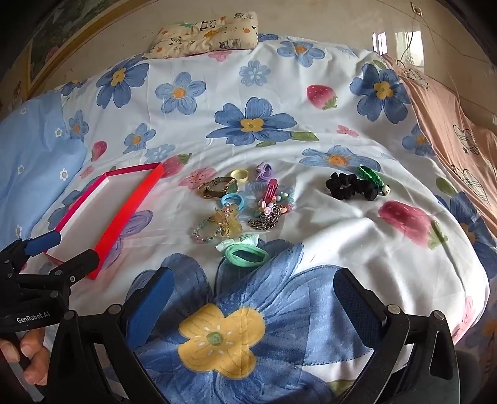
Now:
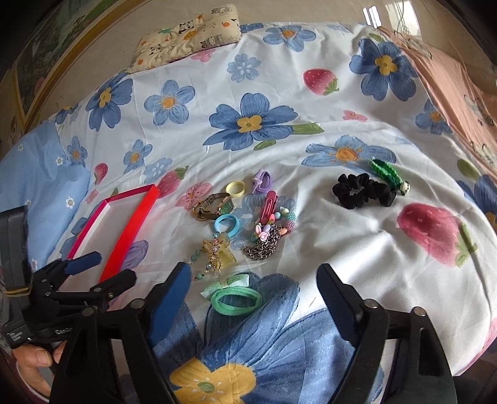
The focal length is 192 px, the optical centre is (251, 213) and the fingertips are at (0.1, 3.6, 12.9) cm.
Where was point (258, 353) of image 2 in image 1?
[270, 297]
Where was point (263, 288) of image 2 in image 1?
[268, 250]
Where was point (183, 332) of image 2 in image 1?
[193, 285]
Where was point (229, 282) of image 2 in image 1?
[241, 239]
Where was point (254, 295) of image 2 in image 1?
[262, 252]
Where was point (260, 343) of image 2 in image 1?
[272, 288]
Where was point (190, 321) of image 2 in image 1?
[201, 274]
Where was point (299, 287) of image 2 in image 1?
[302, 244]
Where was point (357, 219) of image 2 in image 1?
[345, 207]
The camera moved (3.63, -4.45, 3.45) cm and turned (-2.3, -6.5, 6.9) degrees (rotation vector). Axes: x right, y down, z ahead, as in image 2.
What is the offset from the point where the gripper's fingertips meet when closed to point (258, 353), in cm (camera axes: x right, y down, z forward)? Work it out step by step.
In image 1: (270, 297)
Lens distortion: too large to triangulate
Depth by eye ≈ 11.8 cm
Right of the camera ≈ 0.5 cm
Down from the camera ≈ 10.7 cm
From the fingertips = (right, down, depth) - fingertips = (0.5, 10.7, 11.8) - (0.1, 3.6, 12.9) = (0.4, 7.1, -1.1) cm
Between the fingers? no
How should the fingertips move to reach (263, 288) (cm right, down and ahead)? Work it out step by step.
In image 1: (268, 250)
Lens distortion: too large to triangulate
Depth by eye ≈ 17.7 cm
Right of the camera ≈ 1.2 cm
Down from the camera ≈ 7.4 cm
From the fingertips = (right, down, depth) - fingertips = (1.2, 7.4, 17.7) - (0.1, 3.6, 12.9) = (1.1, 3.8, 4.8) cm
Between the fingers? no
